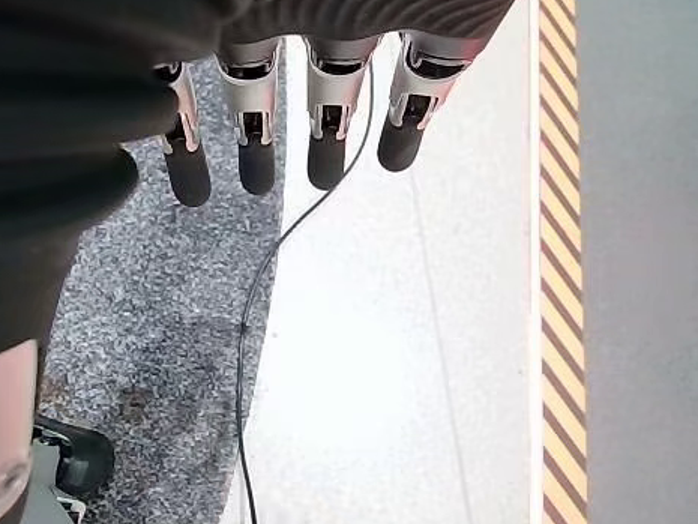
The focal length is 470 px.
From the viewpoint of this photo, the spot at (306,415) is 570 mm away.
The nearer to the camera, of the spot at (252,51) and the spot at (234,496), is the spot at (252,51).
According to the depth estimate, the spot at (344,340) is 620 mm from the camera.
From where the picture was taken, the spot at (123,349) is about 485 mm away.
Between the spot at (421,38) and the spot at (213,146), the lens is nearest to the spot at (421,38).
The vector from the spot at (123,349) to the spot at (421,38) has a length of 479 mm.
